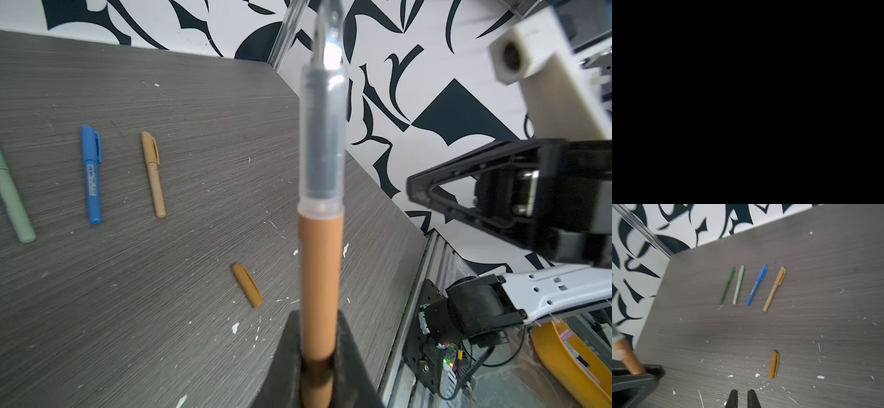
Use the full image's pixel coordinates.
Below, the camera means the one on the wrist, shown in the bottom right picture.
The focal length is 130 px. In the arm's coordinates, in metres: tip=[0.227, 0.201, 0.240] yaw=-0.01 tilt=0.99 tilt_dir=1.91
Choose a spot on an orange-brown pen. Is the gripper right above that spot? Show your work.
Orange-brown pen: at (626, 356)
Where the gripper would land: (791, 389)
Offset right in the image ≈ -0.124 m
Offset up in the image ≈ 0.034 m
Image right, in the arm's axes = (cos(yaw), sin(yaw)) = (cos(-0.01), sin(-0.01)) = (1.000, -0.010)
Image up, in the arm's axes = (-sin(yaw), cos(yaw)) = (0.010, 1.000)
Move = offset right × image right + offset up × image up = -0.124 × (1.000, -0.010) + 0.034 × (0.010, 1.000) = (-0.124, 0.035) m
New position = tip + move = (0.227, 0.201) + (-0.124, 0.035) = (0.103, 0.236) m
Length of the move = √((-0.124)² + 0.035²) = 0.129 m
Lined up (within 0.02 m)? 0.129 ≥ 0.02, so no
